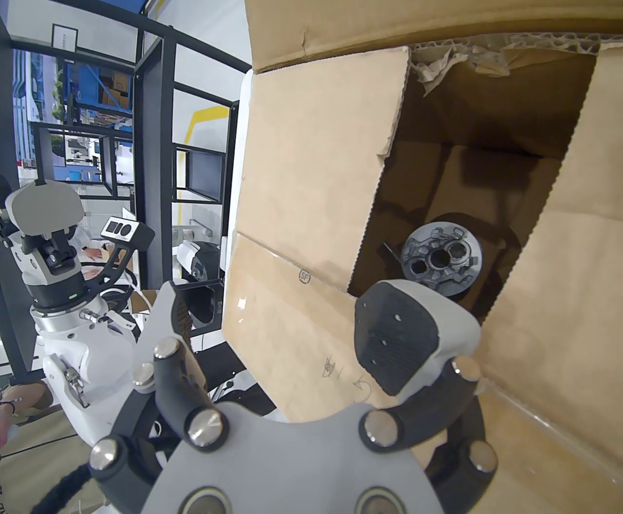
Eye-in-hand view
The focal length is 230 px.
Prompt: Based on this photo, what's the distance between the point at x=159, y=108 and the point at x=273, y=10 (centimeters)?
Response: 52 cm.

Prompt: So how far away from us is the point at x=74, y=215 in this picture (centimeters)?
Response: 23 cm.

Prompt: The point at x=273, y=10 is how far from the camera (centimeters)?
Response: 13 cm.

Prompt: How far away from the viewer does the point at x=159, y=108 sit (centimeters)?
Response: 50 cm.

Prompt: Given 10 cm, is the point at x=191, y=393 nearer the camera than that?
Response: Yes.

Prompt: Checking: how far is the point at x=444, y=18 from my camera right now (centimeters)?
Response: 8 cm.

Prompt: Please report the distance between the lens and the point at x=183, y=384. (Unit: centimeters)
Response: 7 cm.

